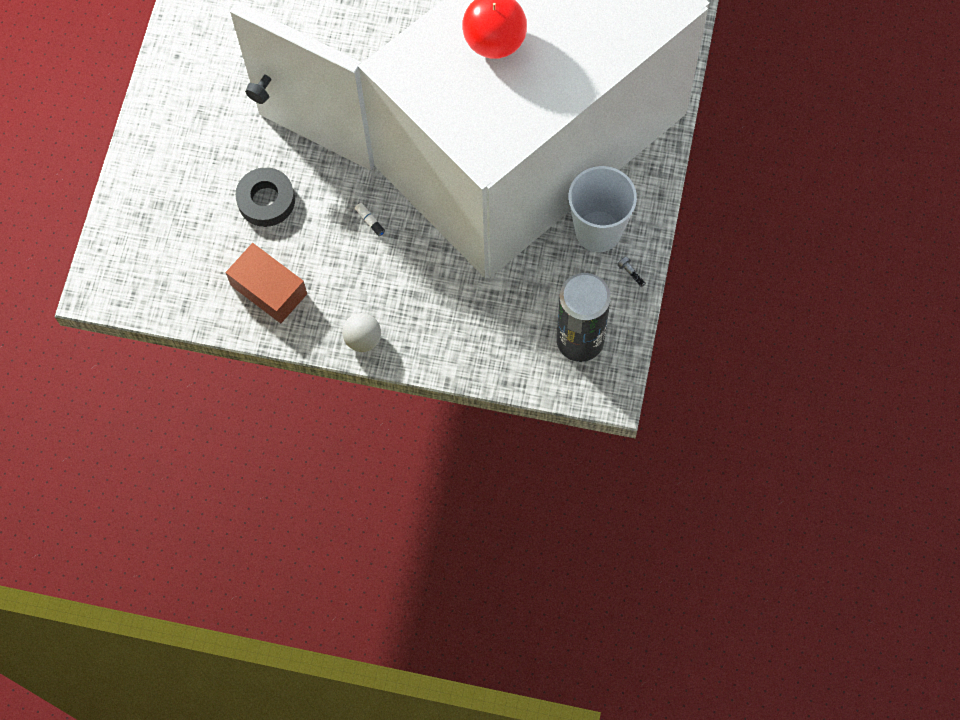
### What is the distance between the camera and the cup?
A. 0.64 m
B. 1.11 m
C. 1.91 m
C.

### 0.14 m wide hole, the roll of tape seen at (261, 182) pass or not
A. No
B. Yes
B.

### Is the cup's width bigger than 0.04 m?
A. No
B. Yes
B.

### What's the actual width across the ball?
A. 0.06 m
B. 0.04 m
B.

